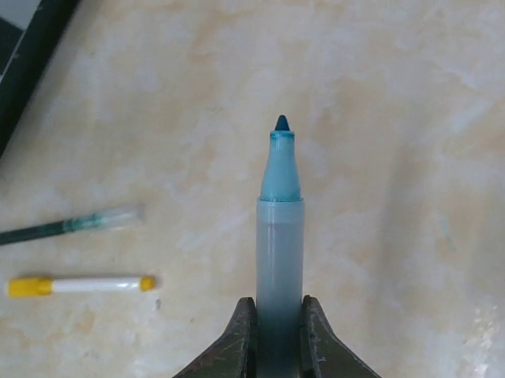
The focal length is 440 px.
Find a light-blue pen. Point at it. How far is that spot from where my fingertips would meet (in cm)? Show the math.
Where the fingertips would meet: pixel (283, 306), depth ~ 14.9 cm
Light-blue pen: pixel (278, 202), depth ~ 12.2 cm
Forward = object depth - fingertip depth = 12.2 - 14.9 = -2.7 cm
Right of the fingertips ~ -0.1 cm
Down from the fingertips ~ -3.2 cm
Distance = sqrt(forward**2 + right**2 + down**2) = sqrt((-2.7)**2 + (-0.1)**2 + (-3.2)**2) = 4.2 cm
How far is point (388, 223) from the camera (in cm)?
24.6
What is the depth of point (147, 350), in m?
0.281
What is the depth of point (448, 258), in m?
0.237
